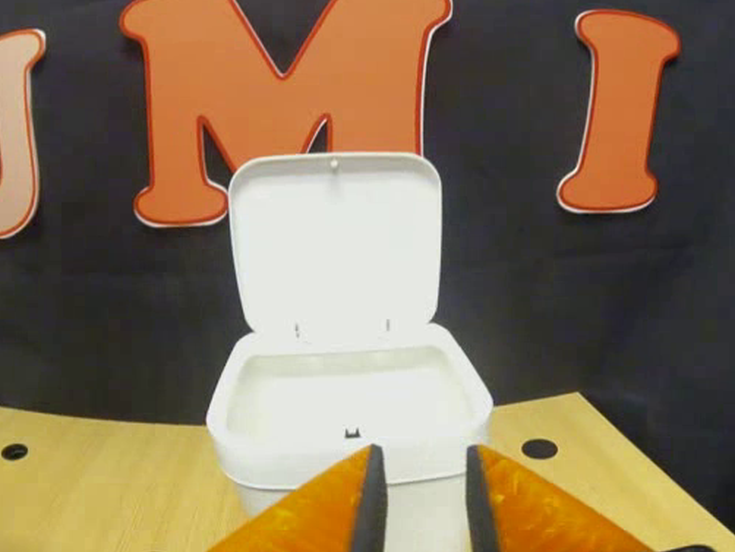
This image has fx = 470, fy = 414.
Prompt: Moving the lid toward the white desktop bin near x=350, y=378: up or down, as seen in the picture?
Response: down

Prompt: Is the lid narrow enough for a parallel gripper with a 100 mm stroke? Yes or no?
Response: no

